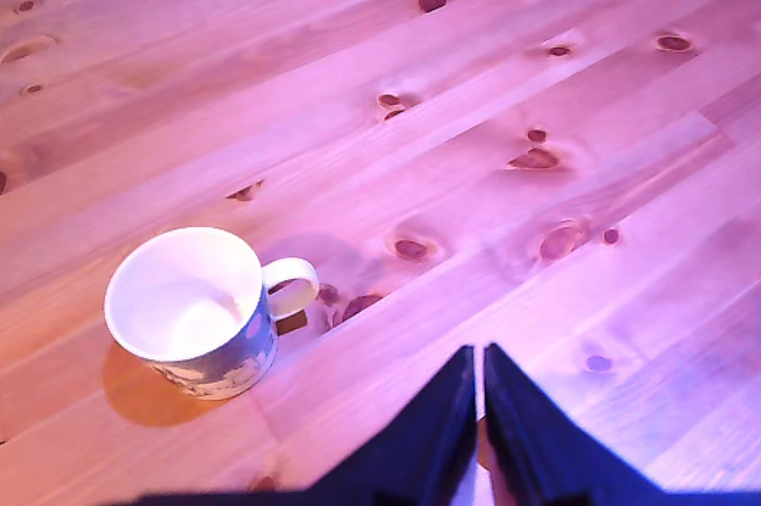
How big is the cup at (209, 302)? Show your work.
Real size ≈ 10.2 cm
Endpoints: (133, 252), (277, 346)
Apparent size = sqrt((277 - 133)^2 + (346 - 252)^2) = 172 px
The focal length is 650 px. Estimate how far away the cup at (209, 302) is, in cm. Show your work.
Distance from the camera = focal length * real size / apparent size = 650 * 10.2 / 172 = 38.5 cm
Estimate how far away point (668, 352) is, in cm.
43.4
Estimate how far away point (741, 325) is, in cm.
44.7
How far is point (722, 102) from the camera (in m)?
0.56
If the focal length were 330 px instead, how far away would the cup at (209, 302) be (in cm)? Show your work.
Distance from the camera = focal length * real size / apparent size = 330 * 10.2 / 172 = 19.6 cm
